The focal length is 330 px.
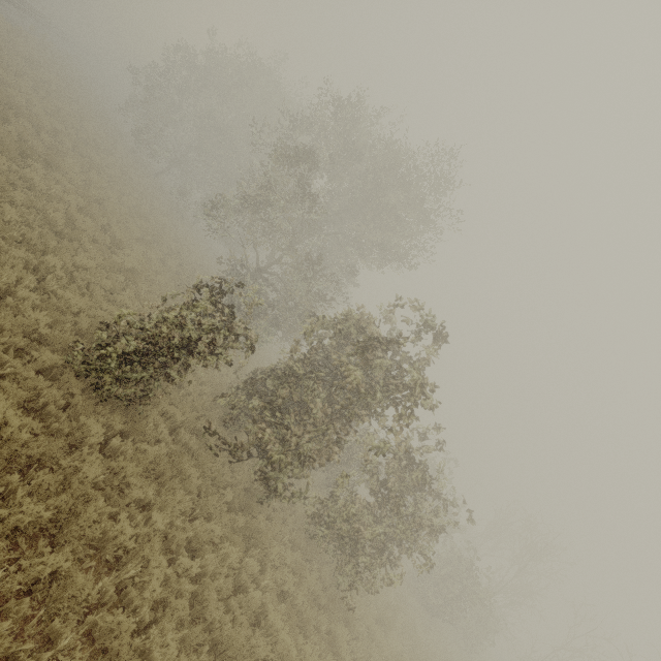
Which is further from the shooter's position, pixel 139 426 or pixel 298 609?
pixel 298 609

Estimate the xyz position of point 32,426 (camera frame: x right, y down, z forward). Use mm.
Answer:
(-4878, 1564, 5410)

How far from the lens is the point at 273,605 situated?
7.99 metres

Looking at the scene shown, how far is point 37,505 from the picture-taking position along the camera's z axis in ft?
15.5

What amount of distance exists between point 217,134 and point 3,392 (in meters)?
32.5

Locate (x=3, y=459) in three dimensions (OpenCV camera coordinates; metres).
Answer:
(-4.98, 1.96, 5.03)

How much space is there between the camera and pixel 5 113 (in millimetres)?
11633

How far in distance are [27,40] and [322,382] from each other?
31.8 metres

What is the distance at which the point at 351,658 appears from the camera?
29.9ft

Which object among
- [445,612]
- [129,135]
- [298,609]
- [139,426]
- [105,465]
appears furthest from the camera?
[129,135]

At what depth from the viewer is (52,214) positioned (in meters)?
10.1

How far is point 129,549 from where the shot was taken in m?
5.45

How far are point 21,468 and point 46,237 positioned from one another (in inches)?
260

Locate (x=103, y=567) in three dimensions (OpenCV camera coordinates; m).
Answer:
(-3.65, 3.82, 5.32)

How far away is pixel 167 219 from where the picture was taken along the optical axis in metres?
26.2

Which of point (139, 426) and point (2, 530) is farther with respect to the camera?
point (139, 426)

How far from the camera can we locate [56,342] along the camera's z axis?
714cm

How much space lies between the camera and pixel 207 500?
8484 mm

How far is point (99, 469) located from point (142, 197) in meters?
23.7

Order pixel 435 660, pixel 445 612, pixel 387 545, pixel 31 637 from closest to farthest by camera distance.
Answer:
pixel 31 637
pixel 387 545
pixel 435 660
pixel 445 612

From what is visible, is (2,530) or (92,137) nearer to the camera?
(2,530)

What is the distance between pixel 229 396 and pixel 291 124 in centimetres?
1722
